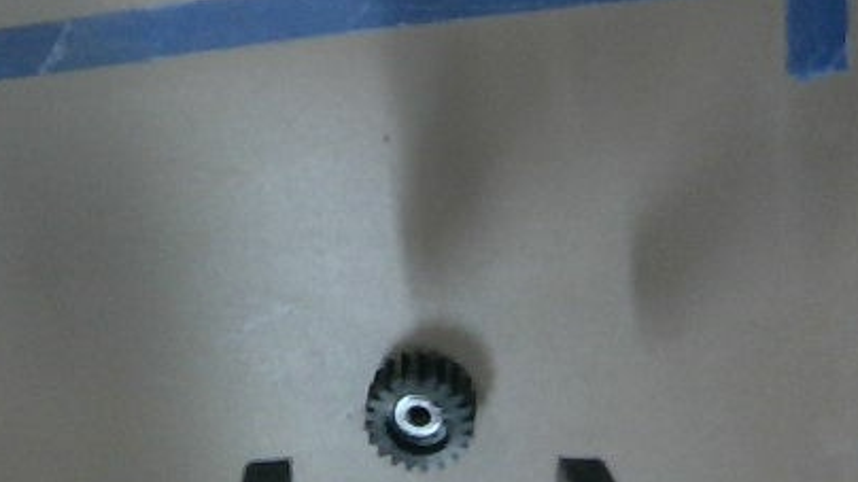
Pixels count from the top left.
Planning a pinch grasp on the small black toothed bearing gear: how wide is it?
2.2cm
How far back from the lens is the small black toothed bearing gear?
(1) 19.6cm
(2) 5.3cm
(3) 10.2cm
(4) 2.8cm
1
